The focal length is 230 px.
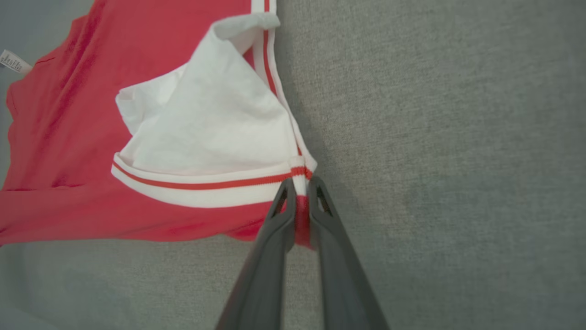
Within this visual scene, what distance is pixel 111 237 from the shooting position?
0.599 feet

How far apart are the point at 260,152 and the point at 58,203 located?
0.21m

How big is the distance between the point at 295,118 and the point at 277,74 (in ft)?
0.10

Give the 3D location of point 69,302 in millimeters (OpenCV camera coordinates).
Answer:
(-221, 138, 210)

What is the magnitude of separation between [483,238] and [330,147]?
81 millimetres

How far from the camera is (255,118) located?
12.5 cm

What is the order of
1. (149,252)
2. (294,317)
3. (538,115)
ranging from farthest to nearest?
(149,252) → (294,317) → (538,115)

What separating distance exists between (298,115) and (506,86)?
0.10 m

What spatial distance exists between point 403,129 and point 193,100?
0.379ft

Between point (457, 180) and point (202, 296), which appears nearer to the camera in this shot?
point (457, 180)

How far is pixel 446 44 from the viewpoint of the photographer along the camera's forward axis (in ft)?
0.35

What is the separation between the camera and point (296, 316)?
5.01 inches

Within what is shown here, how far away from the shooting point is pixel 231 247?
0.14 meters

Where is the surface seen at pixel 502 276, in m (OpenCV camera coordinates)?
(0.093, 0.049, 0.094)

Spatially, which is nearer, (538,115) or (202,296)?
(538,115)

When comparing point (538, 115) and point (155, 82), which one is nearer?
point (538, 115)

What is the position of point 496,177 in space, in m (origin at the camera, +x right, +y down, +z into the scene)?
(0.091, 0.006, 0.097)

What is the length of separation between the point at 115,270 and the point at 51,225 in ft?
0.28

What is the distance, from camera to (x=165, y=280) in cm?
16.2

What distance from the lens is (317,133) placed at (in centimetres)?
12.4

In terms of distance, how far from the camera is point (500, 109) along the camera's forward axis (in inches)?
3.84

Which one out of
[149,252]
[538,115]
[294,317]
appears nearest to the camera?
[538,115]

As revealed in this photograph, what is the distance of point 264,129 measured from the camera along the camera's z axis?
12.4cm
